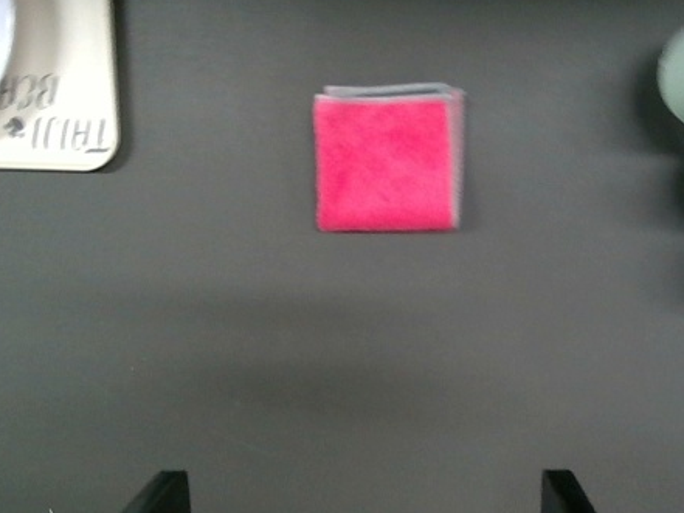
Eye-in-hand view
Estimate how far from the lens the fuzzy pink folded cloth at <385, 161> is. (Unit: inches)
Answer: 20.2 inches
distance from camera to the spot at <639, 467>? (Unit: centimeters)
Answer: 52.0 centimeters
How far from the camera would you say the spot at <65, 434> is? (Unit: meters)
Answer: 0.643 meters
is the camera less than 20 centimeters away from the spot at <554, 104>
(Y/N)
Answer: N
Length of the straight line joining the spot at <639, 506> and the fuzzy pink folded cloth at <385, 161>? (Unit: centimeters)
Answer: 39.3 centimeters
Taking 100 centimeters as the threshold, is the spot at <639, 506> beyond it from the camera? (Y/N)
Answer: N
